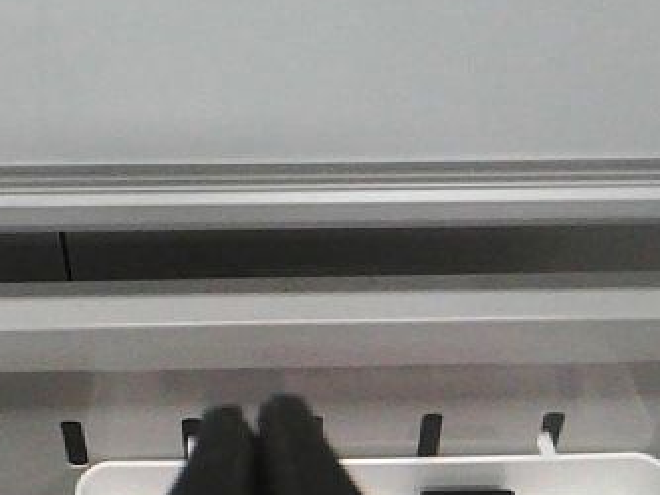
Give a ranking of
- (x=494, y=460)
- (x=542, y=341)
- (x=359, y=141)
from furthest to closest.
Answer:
(x=494, y=460) > (x=542, y=341) > (x=359, y=141)

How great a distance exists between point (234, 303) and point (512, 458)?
121 millimetres

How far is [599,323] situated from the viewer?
291 millimetres

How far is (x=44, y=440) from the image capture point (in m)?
0.327

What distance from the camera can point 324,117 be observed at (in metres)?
0.244

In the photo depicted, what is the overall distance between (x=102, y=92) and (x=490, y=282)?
12.8 cm

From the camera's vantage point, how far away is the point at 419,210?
0.844 feet

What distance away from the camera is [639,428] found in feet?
1.117

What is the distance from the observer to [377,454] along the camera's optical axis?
0.346 m

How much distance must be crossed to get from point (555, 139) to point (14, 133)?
138 mm

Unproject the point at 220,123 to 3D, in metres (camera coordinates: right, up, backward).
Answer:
(-0.028, 0.031, -0.243)

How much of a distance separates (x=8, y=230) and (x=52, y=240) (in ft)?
0.056

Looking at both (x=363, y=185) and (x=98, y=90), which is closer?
(x=98, y=90)

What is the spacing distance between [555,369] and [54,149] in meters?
0.173

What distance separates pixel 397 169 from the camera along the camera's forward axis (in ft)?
0.838

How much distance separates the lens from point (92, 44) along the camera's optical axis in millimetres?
226

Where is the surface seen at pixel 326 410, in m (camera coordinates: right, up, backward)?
(-0.002, -0.055, -0.330)

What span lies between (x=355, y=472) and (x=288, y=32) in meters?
0.175

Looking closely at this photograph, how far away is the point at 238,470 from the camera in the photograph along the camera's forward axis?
0.310 feet

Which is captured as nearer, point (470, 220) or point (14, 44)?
point (14, 44)

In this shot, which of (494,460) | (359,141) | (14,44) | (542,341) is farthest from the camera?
(494,460)

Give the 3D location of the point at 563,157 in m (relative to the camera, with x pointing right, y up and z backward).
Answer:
(0.061, 0.024, -0.257)
